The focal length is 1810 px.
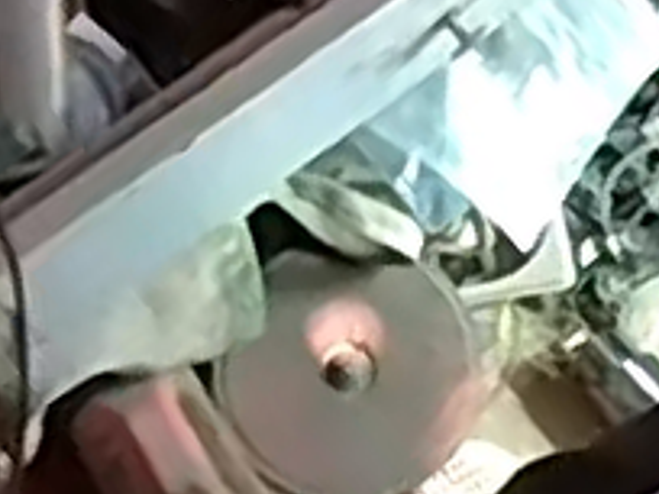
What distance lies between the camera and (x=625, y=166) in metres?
1.338

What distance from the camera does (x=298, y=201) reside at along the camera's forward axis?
123.0 cm

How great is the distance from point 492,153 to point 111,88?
49.1 cm

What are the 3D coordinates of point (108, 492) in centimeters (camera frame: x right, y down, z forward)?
(-14.5, 16.2, 119.8)

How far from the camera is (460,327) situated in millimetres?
1268

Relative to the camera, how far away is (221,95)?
2.507ft

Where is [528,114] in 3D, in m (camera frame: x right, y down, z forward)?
(0.142, -0.094, 1.282)

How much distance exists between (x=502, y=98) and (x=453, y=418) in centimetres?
22.7

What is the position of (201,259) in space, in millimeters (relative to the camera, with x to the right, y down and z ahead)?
(-78, 8, 1110)

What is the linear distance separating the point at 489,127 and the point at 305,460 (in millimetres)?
269

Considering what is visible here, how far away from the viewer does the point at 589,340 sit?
1.356m

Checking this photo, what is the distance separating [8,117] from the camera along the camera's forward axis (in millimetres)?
592

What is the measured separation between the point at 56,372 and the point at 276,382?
0.236m

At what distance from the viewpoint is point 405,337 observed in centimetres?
125.8

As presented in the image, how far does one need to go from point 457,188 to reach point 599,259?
18.4 centimetres

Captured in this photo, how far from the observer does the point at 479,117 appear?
49.06 inches

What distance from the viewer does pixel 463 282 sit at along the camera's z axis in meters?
1.307
